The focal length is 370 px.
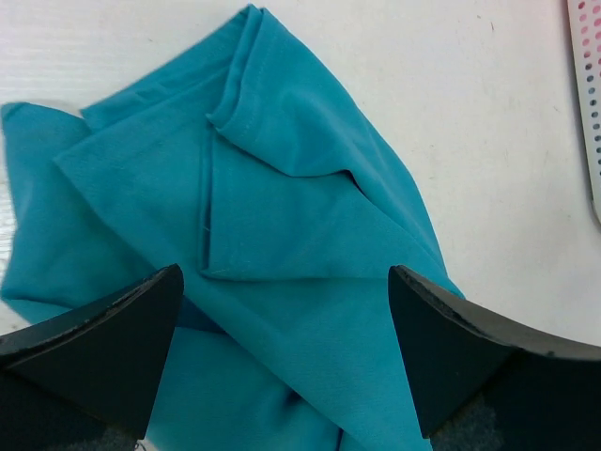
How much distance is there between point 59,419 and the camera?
0.074 m

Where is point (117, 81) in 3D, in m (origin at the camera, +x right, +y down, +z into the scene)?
(-0.090, -0.074, 0.182)

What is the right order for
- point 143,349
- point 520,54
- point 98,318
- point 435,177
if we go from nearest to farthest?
point 98,318 < point 143,349 < point 435,177 < point 520,54

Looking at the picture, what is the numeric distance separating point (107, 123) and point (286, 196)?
0.094 m

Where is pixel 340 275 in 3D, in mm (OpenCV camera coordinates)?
(23, 25, 199)

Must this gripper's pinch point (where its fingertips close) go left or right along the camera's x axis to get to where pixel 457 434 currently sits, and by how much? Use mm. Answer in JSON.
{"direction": "right", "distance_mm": 43}

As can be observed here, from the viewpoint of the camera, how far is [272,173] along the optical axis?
0.661 feet

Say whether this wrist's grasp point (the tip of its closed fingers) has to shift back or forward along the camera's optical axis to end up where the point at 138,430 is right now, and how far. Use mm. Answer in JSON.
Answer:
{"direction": "back", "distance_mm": 41}

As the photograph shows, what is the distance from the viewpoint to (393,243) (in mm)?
204

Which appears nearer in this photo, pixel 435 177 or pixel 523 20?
pixel 435 177

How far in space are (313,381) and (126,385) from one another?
4.37 inches

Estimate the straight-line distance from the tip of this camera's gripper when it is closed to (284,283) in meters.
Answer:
0.047

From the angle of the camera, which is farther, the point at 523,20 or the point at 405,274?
the point at 523,20

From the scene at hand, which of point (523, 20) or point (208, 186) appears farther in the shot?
point (523, 20)

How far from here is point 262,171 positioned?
0.200m

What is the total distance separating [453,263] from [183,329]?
0.664ft

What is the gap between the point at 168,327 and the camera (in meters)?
0.134

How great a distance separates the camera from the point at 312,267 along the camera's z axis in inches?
7.63

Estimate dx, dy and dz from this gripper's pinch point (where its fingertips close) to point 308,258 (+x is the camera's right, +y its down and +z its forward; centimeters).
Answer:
(1.0, -0.2, 4.3)

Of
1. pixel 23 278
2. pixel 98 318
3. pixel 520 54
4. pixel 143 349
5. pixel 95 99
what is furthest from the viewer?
pixel 520 54

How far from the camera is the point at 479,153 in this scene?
29.5 centimetres

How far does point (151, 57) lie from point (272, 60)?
0.206 ft

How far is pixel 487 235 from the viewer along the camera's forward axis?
0.976 feet

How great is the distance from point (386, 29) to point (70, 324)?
262 mm

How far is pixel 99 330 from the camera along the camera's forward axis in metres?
0.087

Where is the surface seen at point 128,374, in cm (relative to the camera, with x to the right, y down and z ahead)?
(-4.8, 4.0, 10.2)

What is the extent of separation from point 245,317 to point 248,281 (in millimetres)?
18
